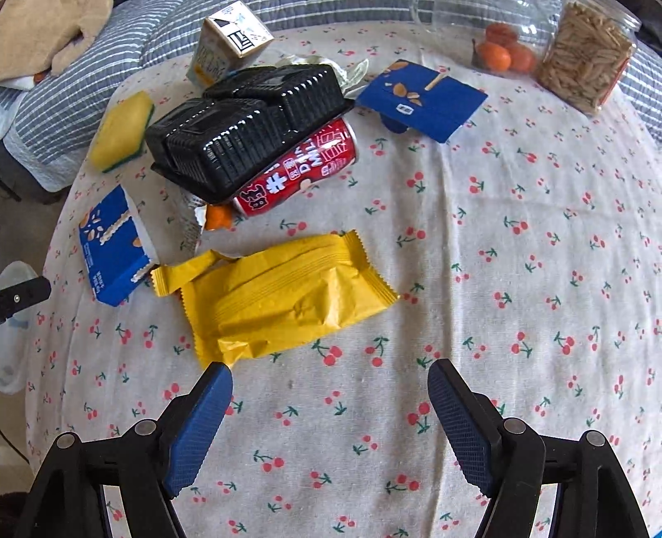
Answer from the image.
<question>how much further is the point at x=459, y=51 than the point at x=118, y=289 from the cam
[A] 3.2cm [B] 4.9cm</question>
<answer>B</answer>
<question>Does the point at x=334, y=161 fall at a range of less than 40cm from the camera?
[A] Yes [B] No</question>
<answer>A</answer>
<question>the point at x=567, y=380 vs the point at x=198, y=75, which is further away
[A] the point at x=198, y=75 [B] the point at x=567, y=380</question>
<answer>A</answer>
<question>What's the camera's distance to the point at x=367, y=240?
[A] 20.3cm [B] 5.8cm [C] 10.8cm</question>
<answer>A</answer>
